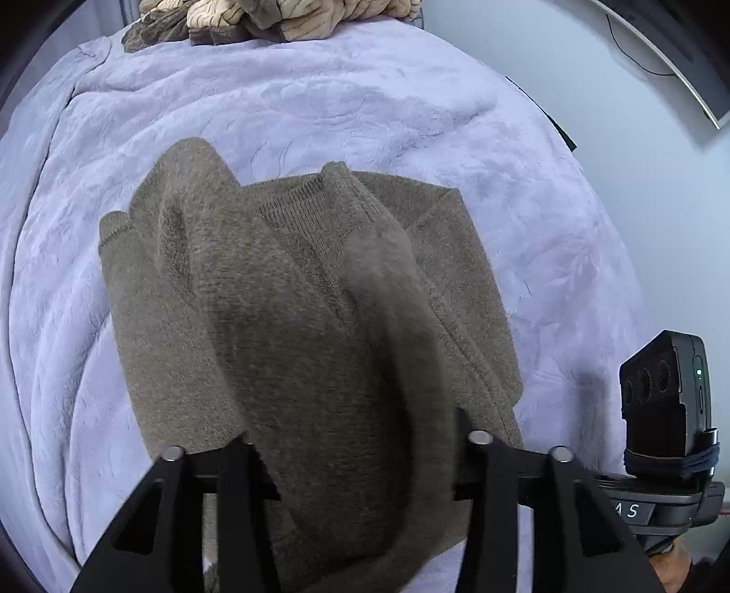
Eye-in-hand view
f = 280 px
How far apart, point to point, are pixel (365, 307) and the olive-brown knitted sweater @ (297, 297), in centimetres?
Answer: 3 cm
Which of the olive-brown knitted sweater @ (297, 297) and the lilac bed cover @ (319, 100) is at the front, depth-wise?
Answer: the olive-brown knitted sweater
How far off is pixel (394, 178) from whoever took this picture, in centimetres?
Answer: 16 cm
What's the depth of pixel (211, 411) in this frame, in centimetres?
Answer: 11 cm
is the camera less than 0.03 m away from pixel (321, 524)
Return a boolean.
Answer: false
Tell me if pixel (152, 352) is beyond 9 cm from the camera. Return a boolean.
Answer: true
